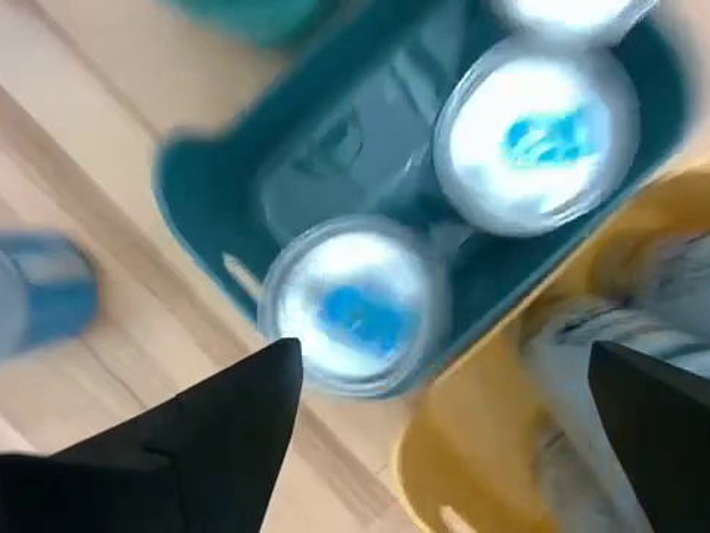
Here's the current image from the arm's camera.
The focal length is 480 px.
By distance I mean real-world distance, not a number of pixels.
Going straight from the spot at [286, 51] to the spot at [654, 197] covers 8 inches.
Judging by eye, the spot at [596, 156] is 5 inches from the camera.
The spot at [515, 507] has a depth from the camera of 11 inches.
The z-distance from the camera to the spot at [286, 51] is 11 inches.
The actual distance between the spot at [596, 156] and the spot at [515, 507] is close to 9 inches.
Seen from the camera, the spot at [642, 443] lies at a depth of 3 inches.
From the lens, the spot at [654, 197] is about 8 inches away.
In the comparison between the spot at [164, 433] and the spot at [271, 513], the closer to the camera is the spot at [164, 433].
